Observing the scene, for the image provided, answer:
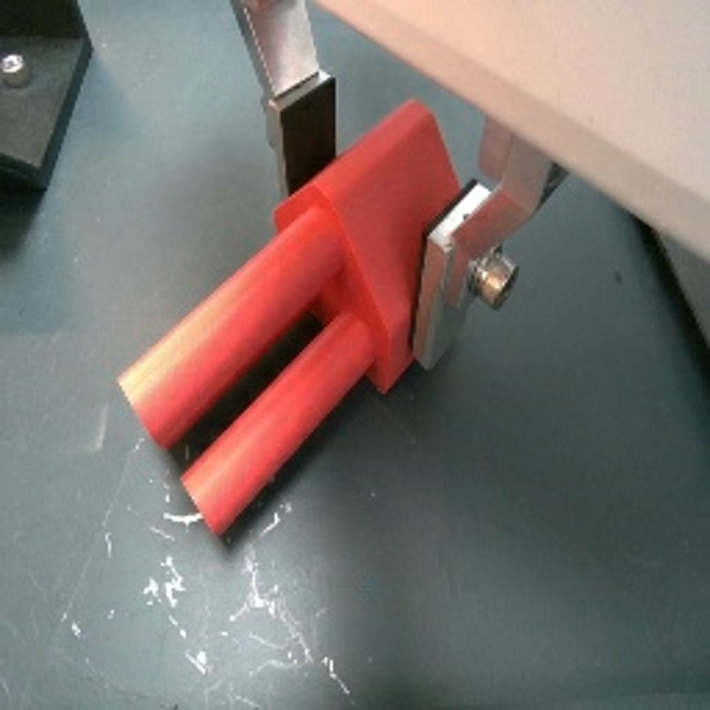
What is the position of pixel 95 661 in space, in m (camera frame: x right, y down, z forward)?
(-0.066, 0.060, 0.112)

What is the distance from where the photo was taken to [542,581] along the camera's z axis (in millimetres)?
125

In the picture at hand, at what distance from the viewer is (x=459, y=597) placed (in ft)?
0.400

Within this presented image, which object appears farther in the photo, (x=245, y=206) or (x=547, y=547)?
(x=245, y=206)

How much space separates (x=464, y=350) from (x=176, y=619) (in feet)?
0.365

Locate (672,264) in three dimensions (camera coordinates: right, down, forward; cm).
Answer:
(12.4, -2.6, 16.4)

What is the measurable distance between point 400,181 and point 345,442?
0.063 m

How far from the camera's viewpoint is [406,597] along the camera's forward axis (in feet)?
0.399

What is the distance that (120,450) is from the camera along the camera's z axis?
0.135 m

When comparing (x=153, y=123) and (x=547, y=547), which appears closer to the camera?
(x=547, y=547)

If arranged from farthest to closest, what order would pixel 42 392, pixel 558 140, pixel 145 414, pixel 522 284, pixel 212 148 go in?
pixel 212 148 > pixel 522 284 > pixel 42 392 > pixel 145 414 > pixel 558 140

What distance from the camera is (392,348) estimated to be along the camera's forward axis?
0.444 ft

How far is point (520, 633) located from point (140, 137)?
0.680 ft

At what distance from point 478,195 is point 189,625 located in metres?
0.118

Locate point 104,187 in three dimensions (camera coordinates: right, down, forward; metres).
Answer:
(-0.102, -0.053, 0.181)

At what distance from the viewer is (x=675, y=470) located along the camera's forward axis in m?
0.140

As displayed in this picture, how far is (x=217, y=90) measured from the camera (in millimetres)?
210

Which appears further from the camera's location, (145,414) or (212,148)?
(212,148)

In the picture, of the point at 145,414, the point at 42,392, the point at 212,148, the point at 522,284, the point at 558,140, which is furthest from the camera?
the point at 212,148

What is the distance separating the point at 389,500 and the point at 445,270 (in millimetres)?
55

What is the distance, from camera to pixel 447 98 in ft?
0.703

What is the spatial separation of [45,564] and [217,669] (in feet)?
0.180

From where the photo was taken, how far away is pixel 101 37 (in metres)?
0.224
